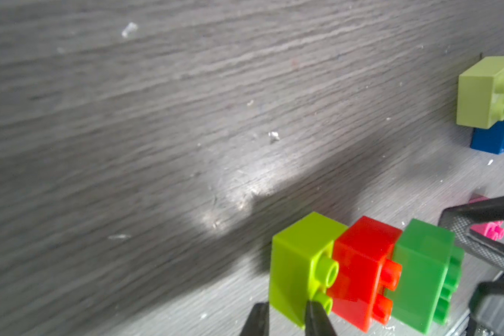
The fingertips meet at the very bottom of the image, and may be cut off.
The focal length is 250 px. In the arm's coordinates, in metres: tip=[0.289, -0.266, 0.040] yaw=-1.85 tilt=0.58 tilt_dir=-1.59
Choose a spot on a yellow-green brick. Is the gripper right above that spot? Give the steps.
Yellow-green brick: pixel (299, 259)
Going straight down, the gripper lands at: (280, 314)
Offset right in the image ≈ 0.006 m
Offset up in the image ≈ 0.023 m
Image right, in the arm's axes = (cos(yaw), sin(yaw)) = (cos(-1.85), sin(-1.85)) = (-0.276, -0.961)
Image up, in the arm's axes = (-sin(yaw), cos(yaw)) = (0.961, -0.276)
Move = offset right × image right + offset up × image up = 0.006 × (-0.276, -0.961) + 0.023 × (0.961, -0.276) = (0.020, -0.012) m
Goal = tip + move = (0.289, -0.266) + (0.020, -0.012) = (0.309, -0.278) m
Distance to move = √(0.020² + (-0.012)²) = 0.023 m
Lined up (within 0.02 m)? 0.023 ≥ 0.02, so no
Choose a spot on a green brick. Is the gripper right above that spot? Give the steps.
Green brick: pixel (422, 270)
Going straight down, the gripper lands at: (280, 314)
Offset right in the image ≈ 0.049 m
Offset up in the image ≈ 0.015 m
Image right, in the arm's axes = (cos(yaw), sin(yaw)) = (cos(-1.85), sin(-1.85)) = (-0.276, -0.961)
Image up, in the arm's axes = (-sin(yaw), cos(yaw)) = (0.961, -0.276)
Move = offset right × image right + offset up × image up = 0.049 × (-0.276, -0.961) + 0.015 × (0.961, -0.276) = (0.001, -0.051) m
Goal = tip + move = (0.289, -0.266) + (0.001, -0.051) = (0.290, -0.317) m
Distance to move = √(0.001² + (-0.051)²) = 0.051 m
Lined up (within 0.02 m)? 0.051 ≥ 0.02, so no
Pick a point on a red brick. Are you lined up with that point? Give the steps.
Red brick: pixel (364, 267)
Going straight down, the gripper lands at: (280, 314)
Offset right in the image ≈ 0.028 m
Offset up in the image ≈ 0.018 m
Image right, in the arm's axes = (cos(yaw), sin(yaw)) = (cos(-1.85), sin(-1.85)) = (-0.276, -0.961)
Image up, in the arm's axes = (-sin(yaw), cos(yaw)) = (0.961, -0.276)
Move = offset right × image right + offset up × image up = 0.028 × (-0.276, -0.961) + 0.018 × (0.961, -0.276) = (0.010, -0.032) m
Goal = tip + move = (0.289, -0.266) + (0.010, -0.032) = (0.299, -0.298) m
Distance to move = √(0.010² + (-0.032)²) = 0.034 m
Lined up (within 0.02 m)? 0.034 ≥ 0.02, so no
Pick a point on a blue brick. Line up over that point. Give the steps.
Blue brick: pixel (499, 135)
Going straight down, the gripper lands at: (280, 314)
Offset right in the image ≈ 0.178 m
Offset up in the image ≈ 0.048 m
Image right, in the arm's axes = (cos(yaw), sin(yaw)) = (cos(-1.85), sin(-1.85)) = (-0.276, -0.961)
Image up, in the arm's axes = (-sin(yaw), cos(yaw)) = (0.961, -0.276)
Move = offset right × image right + offset up × image up = 0.178 × (-0.276, -0.961) + 0.048 × (0.961, -0.276) = (-0.003, -0.184) m
Goal = tip + move = (0.289, -0.266) + (-0.003, -0.184) = (0.286, -0.450) m
Distance to move = √((-0.003)² + (-0.184)²) = 0.184 m
Lined up to begin with (within 0.02 m)? 0.184 ≥ 0.02, so no
